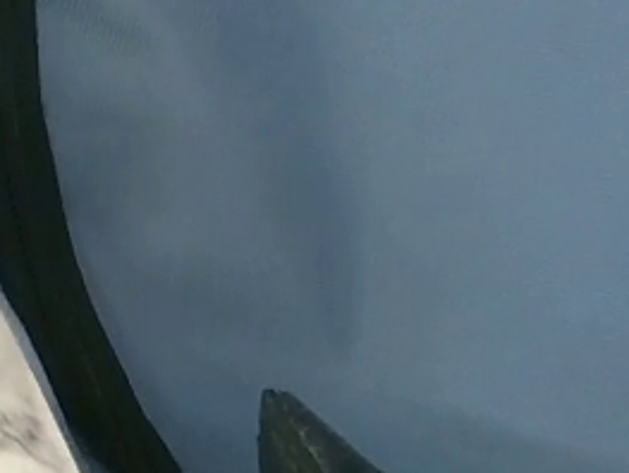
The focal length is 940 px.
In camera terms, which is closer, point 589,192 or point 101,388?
point 101,388

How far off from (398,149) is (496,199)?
2.3 centimetres

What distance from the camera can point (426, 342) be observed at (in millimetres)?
206

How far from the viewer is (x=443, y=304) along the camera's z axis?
206 mm

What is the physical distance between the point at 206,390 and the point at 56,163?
56 millimetres

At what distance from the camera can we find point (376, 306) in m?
0.205

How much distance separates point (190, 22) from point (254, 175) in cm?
3.3

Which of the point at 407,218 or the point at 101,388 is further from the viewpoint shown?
the point at 407,218

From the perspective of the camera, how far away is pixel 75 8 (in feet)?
0.588

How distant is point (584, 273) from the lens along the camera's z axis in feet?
0.683

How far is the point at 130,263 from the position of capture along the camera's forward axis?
0.189m

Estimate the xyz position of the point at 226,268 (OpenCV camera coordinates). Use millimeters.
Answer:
(-19, 7, 195)

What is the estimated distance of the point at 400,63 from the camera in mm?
207

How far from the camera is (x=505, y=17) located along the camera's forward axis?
0.683 ft

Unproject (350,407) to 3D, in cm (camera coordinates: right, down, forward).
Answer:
(0.7, 3.7, 20.3)

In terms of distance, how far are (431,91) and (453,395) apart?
0.212 feet

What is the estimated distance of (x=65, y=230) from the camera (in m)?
0.181

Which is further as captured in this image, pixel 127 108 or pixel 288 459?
pixel 127 108

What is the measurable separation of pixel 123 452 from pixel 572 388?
0.096 m

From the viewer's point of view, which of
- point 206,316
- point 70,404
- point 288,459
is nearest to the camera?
point 288,459

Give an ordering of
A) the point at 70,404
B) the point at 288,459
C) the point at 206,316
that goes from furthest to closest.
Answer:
the point at 206,316
the point at 70,404
the point at 288,459

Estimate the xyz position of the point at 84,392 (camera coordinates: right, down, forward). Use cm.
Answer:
(-4.4, 3.0, 17.6)

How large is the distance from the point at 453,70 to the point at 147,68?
0.065m
